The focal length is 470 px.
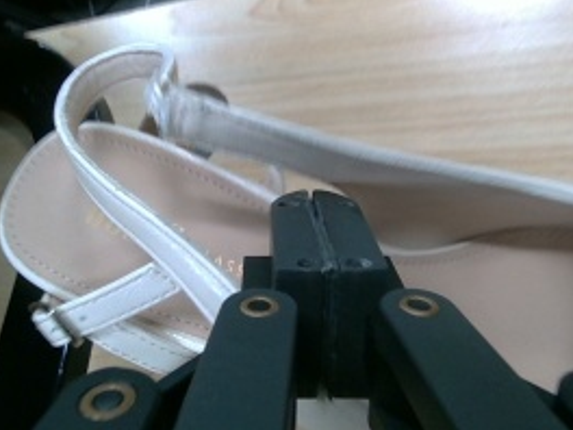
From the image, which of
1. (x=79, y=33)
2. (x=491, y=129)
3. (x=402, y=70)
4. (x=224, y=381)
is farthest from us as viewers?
(x=79, y=33)

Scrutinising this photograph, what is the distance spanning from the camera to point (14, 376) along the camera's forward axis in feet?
0.602

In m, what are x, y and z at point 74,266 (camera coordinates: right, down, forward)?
(-0.078, 0.019, 0.172)

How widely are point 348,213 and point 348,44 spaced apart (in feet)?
0.390

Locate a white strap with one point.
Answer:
(378,168)

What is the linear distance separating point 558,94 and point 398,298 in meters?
0.130

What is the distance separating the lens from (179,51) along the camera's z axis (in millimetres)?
242

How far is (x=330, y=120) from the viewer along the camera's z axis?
7.62 inches

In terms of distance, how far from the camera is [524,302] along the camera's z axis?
14.4 cm

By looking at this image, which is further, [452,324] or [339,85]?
[339,85]

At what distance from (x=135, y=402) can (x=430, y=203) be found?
0.131 m

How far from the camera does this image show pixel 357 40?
0.674ft

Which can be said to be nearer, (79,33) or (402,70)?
(402,70)

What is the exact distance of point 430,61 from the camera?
189 mm

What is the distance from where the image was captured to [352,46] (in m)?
0.205

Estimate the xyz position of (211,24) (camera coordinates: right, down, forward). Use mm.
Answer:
(-39, -99, 241)

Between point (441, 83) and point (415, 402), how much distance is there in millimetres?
149

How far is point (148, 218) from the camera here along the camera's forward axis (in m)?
0.134
